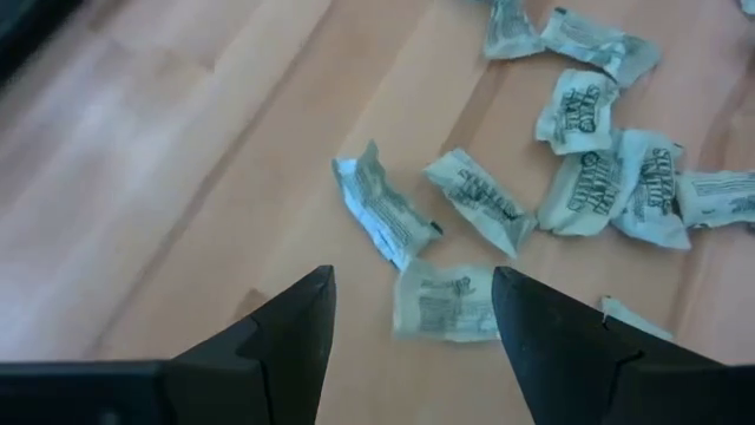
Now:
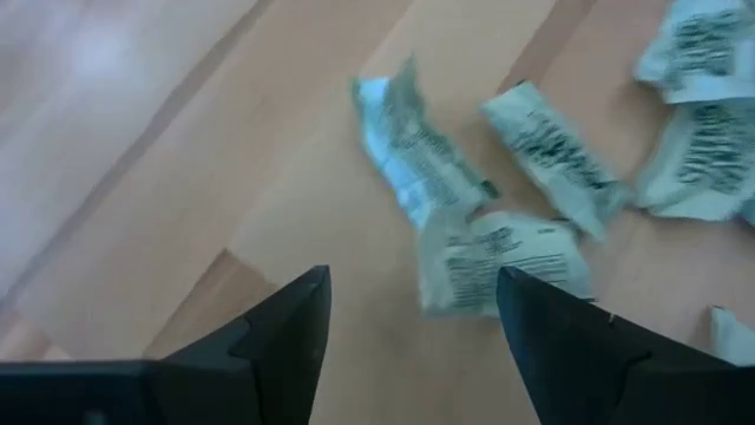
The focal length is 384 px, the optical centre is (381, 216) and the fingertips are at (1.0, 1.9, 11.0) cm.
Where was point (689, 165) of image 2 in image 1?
[576, 197]
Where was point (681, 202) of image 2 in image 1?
[572, 224]
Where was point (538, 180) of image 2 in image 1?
[468, 218]
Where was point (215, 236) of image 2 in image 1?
[244, 279]
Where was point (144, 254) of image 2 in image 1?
[195, 297]
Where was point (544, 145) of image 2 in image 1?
[470, 194]
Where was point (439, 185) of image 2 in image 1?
[400, 228]
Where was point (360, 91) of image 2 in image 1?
[339, 168]
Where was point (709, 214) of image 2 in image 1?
[590, 230]
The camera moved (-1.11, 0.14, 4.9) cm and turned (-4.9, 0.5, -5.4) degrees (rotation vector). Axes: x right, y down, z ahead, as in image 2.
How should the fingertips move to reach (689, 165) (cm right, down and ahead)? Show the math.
Match in image 1: (576, 197)
Lens distortion: small
Corrected for the turn = (576, 197) rotated by (4.9, -0.5, 5.4) degrees = (575, 182)
Shift in x = 575 - 689 = -114 px
Pixels from centre = 575 - 381 = 194 px
Depth = (focal length * move right - pixels from centre * move ahead) / shift = (384 * (-1.11) - 194 * 4.9) / (-114) = (-426.24 - 950.6) / (-114) = -1376.84 / (-114) = 12.1 cm
Right of the camera ~ 9.9 cm
Down from the camera ~ -1.6 cm
From the fingertips = (right, down, depth) - fingertips = (9.9, -1.6, 12.1) - (1.0, 1.9, 11.0) = (8.9, -3.5, 1.1) cm
Between the fingers? no
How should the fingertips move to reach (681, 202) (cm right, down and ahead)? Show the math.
Match in image 1: (572, 224)
Lens distortion: small
Corrected for the turn = (572, 224) rotated by (4.9, -0.5, 5.4) degrees = (568, 209)
Shift in x = 568 - 681 = -113 px
Pixels from centre = 568 - 381 = 187 px
Depth = (focal length * move right - pixels from centre * move ahead) / shift = (384 * (-1.11) - 187 * 4.9) / (-113) = (-426.24 - 916.3) / (-113) = -1342.54 / (-113) = 11.9 cm
Right of the camera ~ 9.5 cm
Down from the camera ~ -0.4 cm
From the fingertips = (right, down, depth) - fingertips = (9.5, -0.4, 11.9) - (1.0, 1.9, 11.0) = (8.5, -2.3, 0.9) cm
Between the fingers? no
